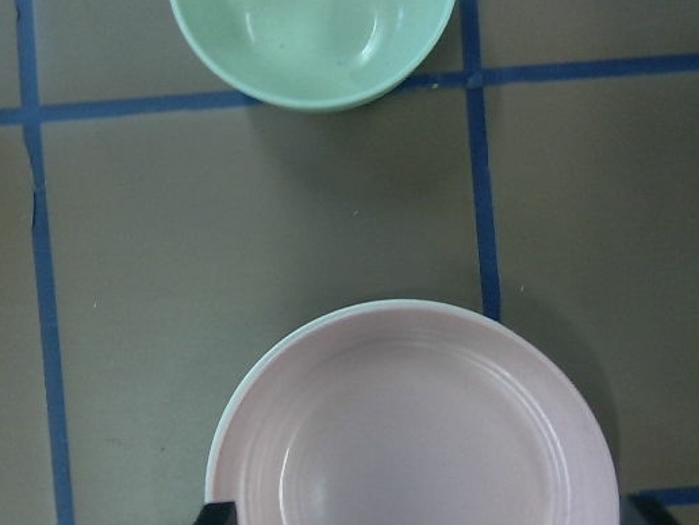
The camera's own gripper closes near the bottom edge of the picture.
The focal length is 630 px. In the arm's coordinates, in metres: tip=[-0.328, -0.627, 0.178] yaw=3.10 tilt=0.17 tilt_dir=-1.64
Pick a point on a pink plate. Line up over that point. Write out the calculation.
Pink plate: pixel (407, 460)
Spot straight below the gripper: (402, 413)
Offset right in the picture ≈ 0.003 m
Offset up in the picture ≈ -0.025 m
Picture right, in the arm's axes = (cos(yaw), sin(yaw)) = (cos(3.10), sin(3.10)) = (-0.999, 0.042)
Picture up, in the arm's axes = (-sin(yaw), cos(yaw)) = (-0.042, -0.999)
Move = offset right × picture right + offset up × picture up = 0.003 × (-0.999, 0.042) + (-0.025) × (-0.042, -0.999) = (-0.002, 0.025) m
New position = tip + move = (-0.328, -0.627) + (-0.002, 0.025) = (-0.330, -0.602) m
Distance to move = √((-0.002)² + 0.025²) = 0.025 m
Already lined up (within 0.02 m)? 0.025 ≥ 0.02, so no
